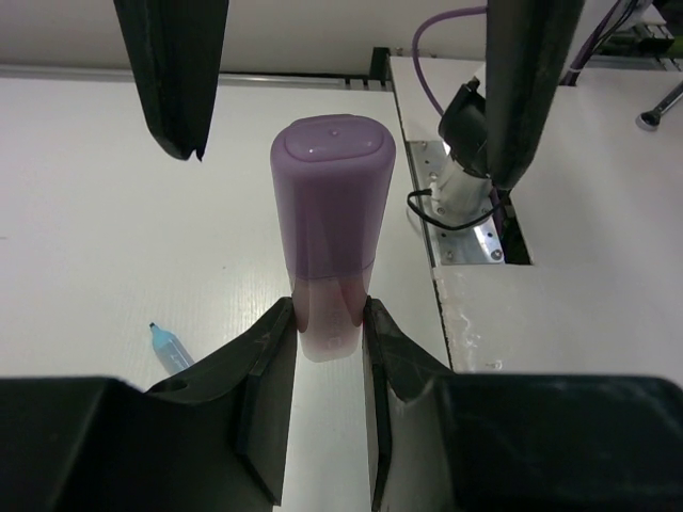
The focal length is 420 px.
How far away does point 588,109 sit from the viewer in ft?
2.23

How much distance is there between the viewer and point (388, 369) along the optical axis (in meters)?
0.08

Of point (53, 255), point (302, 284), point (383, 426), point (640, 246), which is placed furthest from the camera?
point (640, 246)

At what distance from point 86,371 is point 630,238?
655 mm

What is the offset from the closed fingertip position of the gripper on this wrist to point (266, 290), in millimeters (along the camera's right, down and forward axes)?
(-79, 15, 305)

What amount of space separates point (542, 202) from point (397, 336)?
53.4cm

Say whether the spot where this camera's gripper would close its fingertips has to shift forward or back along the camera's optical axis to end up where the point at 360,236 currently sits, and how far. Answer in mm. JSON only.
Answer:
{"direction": "back", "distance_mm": 50}

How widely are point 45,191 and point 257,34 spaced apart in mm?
382

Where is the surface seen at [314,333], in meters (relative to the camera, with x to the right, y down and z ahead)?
(-0.011, 0.025, 0.147)

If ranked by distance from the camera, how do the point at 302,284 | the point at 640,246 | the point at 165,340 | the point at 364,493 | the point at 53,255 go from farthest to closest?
the point at 640,246
the point at 53,255
the point at 165,340
the point at 364,493
the point at 302,284

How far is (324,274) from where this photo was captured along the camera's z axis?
113mm

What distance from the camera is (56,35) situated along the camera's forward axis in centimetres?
60.4

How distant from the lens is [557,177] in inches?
23.21

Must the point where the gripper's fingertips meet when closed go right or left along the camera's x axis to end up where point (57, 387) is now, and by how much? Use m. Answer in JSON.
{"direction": "left", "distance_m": 0.018}

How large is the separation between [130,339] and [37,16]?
0.51 meters

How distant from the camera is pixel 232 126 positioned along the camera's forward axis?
57.8 centimetres

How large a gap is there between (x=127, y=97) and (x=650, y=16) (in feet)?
3.40

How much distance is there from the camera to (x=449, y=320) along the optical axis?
1.492ft

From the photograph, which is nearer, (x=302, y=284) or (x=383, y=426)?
(x=383, y=426)

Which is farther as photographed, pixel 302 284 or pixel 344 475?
pixel 344 475

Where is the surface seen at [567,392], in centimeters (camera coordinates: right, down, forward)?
(1.8, 1.1, 3.3)

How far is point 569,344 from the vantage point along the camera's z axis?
18.00 inches

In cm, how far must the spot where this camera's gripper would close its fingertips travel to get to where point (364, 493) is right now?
28.6

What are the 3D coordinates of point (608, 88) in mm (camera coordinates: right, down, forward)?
(462, -303, 719)

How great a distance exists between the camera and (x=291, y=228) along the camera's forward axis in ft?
0.32

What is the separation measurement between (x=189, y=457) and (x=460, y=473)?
37 mm

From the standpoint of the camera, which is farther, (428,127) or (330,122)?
(428,127)
